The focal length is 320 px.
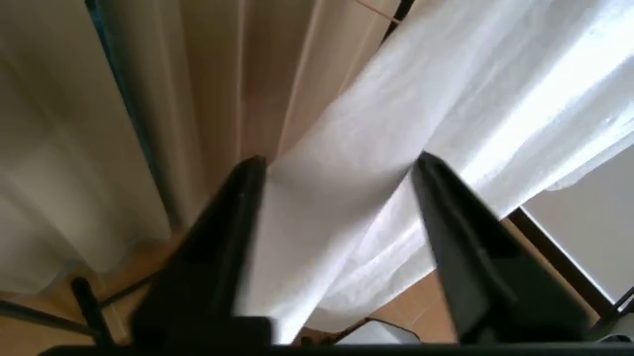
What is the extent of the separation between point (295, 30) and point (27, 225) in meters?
0.772

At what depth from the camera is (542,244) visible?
156.0 centimetres

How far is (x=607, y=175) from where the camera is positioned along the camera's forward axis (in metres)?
1.249

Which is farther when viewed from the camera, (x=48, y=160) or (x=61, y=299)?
(x=61, y=299)

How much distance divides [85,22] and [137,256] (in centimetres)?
93.1

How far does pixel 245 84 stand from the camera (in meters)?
0.793

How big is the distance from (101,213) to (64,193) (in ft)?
0.563

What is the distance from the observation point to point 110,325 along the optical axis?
1.037 meters

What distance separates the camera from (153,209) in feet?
3.112

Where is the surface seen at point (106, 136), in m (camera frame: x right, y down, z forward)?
(-0.416, -0.084, 0.641)

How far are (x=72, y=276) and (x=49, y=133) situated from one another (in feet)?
2.315

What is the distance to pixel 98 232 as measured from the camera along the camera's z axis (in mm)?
930

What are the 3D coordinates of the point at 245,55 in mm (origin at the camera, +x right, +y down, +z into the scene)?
(-154, -278, 723)

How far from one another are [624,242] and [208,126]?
5.384 ft

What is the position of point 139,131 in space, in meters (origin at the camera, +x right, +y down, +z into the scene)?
(-0.386, -0.105, 0.708)

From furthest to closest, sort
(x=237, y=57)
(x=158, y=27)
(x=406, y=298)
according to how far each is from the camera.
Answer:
(x=406, y=298) > (x=237, y=57) > (x=158, y=27)

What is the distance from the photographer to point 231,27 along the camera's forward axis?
0.604 metres

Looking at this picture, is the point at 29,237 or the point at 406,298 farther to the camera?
the point at 406,298

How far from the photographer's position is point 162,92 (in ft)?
2.017

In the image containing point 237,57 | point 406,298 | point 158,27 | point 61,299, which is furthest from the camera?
point 406,298

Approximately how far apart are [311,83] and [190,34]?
0.427m

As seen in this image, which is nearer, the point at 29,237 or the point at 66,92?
the point at 66,92

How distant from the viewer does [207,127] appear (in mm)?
850
